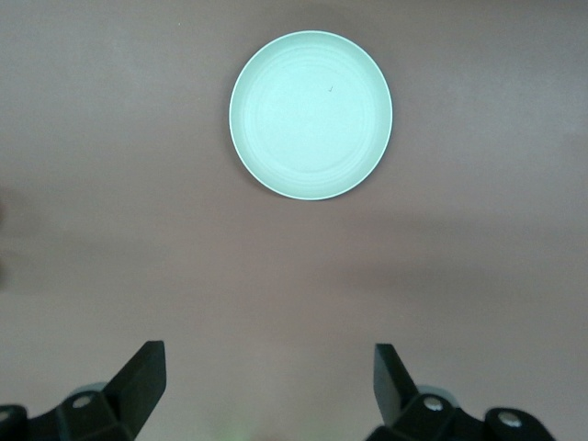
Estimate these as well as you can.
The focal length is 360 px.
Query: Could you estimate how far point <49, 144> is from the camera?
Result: 51.8 centimetres
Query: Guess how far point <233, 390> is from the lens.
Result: 62.9 centimetres
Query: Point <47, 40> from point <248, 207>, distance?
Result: 35.6 centimetres
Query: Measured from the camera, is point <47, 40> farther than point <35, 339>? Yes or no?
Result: No
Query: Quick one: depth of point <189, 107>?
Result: 50.8 centimetres
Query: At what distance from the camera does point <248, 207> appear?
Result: 54.6 centimetres
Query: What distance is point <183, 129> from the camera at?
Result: 51.5 centimetres
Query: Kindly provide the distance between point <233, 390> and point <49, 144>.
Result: 49.8 centimetres
